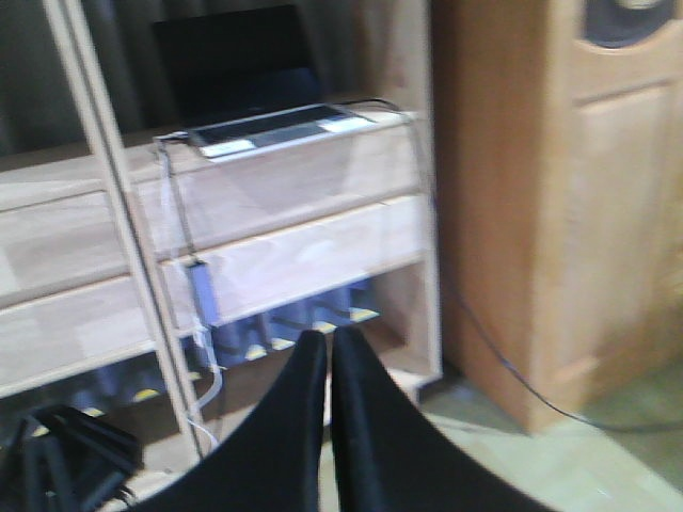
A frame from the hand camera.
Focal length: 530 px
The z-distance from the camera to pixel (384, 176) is 1.05 m.
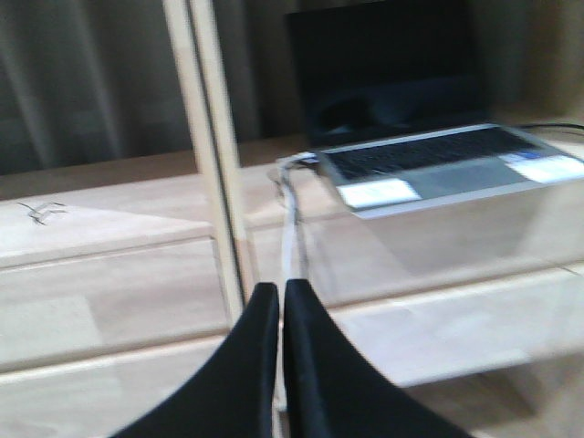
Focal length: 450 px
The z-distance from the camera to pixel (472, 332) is 0.67 m.
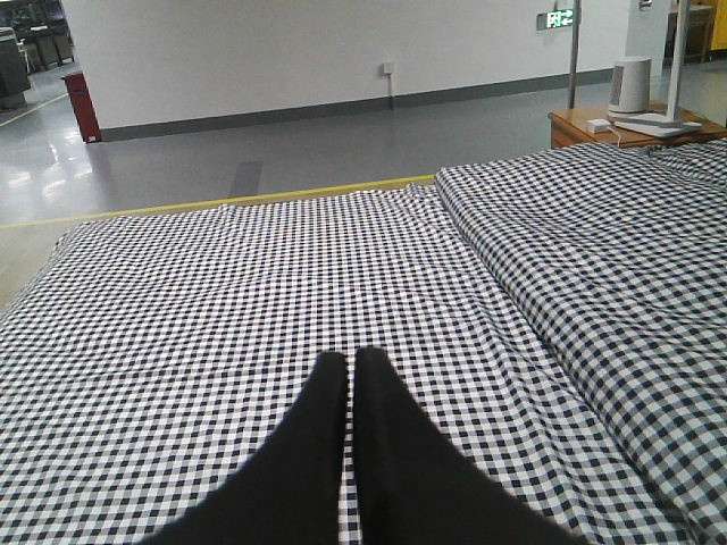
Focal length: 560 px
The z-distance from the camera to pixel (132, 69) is 4.44 m.
